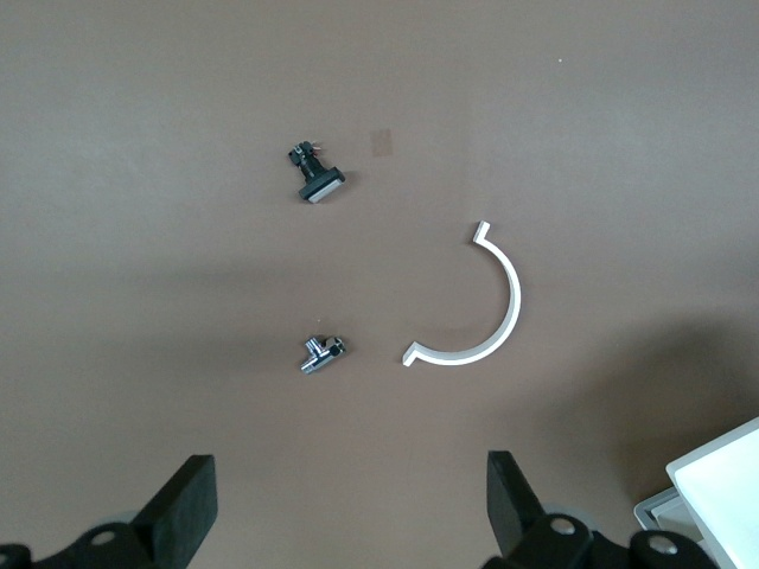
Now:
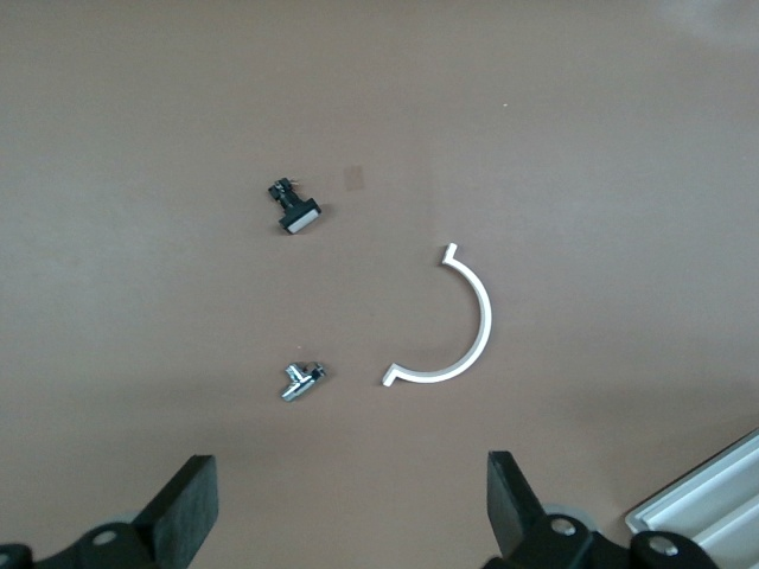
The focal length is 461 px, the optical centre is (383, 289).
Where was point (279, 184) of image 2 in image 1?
[300, 148]
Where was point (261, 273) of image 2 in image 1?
[280, 243]
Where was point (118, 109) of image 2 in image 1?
[125, 56]
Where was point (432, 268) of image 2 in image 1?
[461, 246]
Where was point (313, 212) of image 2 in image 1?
[336, 182]
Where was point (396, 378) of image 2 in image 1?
[416, 359]
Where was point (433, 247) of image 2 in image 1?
[464, 223]
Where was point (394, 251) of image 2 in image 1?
[421, 226]
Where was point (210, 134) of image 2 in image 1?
[226, 87]
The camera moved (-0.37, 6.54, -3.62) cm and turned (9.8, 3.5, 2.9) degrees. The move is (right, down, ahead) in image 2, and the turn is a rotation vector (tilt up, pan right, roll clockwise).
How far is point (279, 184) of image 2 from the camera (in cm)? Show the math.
In image 1: (300, 148)
Lens distortion: small
Corrected for the turn = (300, 148) rotated by (-9.8, -3.5, -2.9) degrees = (269, 234)
Parallax in y = 234 - 184 = 50 px
Pixels from centre = 234 - 289 = -55 px
Depth = (focal length * move down - pixels from centre * move ahead) / parallax = (461 * 6.54 - (-55) * (-3.62)) / 50 = (3014.94 - 199.1) / 50 = 2815.84 / 50 = 56.3 cm
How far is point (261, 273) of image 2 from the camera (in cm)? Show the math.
In image 1: (280, 243)
Lens distortion: small
Corrected for the turn = (280, 243) rotated by (-9.8, -3.5, -2.9) degrees = (250, 328)
Parallax in y = 328 - 273 = 55 px
Pixels from centre = 328 - 289 = 39 px
Depth = (focal length * move down - pixels from centre * move ahead) / parallax = (461 * 6.54 - 39 * (-3.62)) / 55 = (3014.94 - (-141.18)) / 55 = 3156.12 / 55 = 57.4 cm
